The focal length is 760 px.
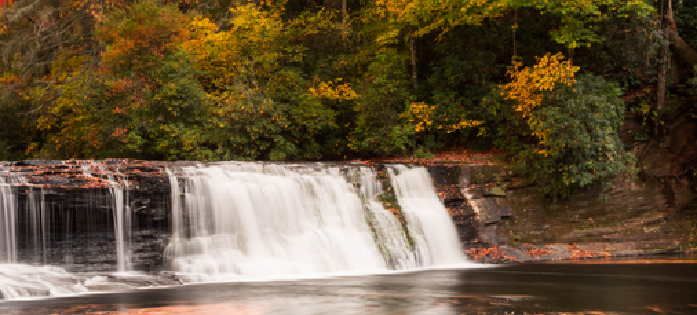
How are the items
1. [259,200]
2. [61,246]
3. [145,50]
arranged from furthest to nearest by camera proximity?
[145,50] > [259,200] > [61,246]

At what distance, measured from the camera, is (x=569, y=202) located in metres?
19.1

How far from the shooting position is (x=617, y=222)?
62.9ft

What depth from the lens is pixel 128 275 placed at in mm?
13516

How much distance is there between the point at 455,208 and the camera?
60.7 feet

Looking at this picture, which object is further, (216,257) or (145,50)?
(145,50)

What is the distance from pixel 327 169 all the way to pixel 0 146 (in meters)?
11.9

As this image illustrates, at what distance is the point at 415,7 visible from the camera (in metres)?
20.6

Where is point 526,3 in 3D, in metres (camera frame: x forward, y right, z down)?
(19.08, 4.30, -3.77)

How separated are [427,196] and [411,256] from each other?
1750mm

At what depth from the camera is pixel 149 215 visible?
47.9 ft

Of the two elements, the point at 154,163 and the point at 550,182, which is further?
the point at 550,182

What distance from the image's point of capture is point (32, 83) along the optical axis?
77.1ft

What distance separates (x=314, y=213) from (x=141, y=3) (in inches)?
336

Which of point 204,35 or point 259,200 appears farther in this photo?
point 204,35

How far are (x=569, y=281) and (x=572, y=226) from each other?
19.5ft

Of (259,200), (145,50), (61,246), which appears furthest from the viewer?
(145,50)

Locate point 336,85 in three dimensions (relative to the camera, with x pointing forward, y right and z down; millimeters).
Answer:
(22808, -390, -2147)

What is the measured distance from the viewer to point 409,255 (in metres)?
17.3

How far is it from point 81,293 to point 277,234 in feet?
16.1

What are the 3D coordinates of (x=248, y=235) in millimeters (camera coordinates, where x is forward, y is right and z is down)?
(15652, -2098, 1637)

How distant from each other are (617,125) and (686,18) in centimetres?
431

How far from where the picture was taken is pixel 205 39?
22.0 m
